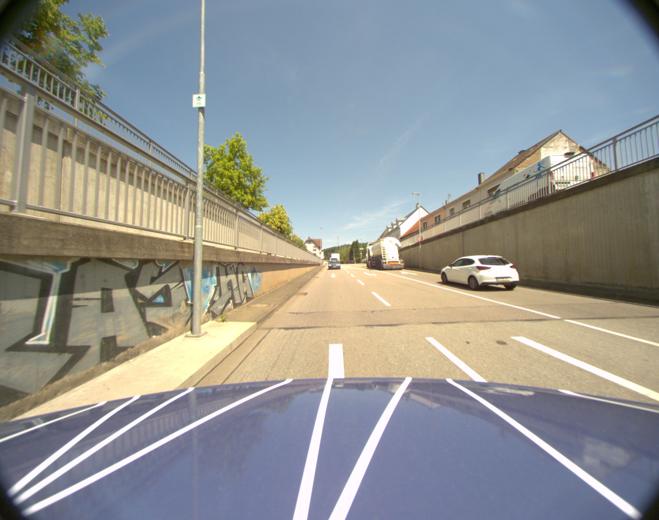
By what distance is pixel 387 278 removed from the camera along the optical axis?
18.5m

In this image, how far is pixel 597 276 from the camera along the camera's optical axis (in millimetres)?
8534

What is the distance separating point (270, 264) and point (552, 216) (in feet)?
41.5

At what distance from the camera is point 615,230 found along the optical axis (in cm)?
794

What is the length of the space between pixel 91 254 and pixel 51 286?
0.46 metres

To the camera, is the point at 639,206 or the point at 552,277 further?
the point at 552,277

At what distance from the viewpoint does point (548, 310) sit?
698 cm

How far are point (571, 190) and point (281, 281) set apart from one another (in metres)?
14.8

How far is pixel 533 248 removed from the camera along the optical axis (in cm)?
1124

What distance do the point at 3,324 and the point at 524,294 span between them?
11.9 m

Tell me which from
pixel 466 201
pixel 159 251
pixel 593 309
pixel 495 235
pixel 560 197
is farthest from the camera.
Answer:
pixel 466 201

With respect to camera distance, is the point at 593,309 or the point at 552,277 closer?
the point at 593,309

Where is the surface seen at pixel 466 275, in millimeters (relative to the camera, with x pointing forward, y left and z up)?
(10239, -6005, -577)

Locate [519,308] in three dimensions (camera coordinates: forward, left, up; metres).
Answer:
(7.33, -5.97, -1.47)

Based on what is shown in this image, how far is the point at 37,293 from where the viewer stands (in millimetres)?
2246

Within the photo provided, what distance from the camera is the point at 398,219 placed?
57280 mm

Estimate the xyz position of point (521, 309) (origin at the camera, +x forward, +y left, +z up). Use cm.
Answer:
(729, -600, -147)

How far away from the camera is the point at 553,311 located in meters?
6.92

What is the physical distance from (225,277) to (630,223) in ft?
41.9

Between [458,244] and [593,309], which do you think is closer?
[593,309]

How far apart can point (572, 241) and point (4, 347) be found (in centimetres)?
1475

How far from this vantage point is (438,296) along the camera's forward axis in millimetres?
9889

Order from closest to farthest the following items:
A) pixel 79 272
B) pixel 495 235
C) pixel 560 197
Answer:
pixel 79 272, pixel 560 197, pixel 495 235
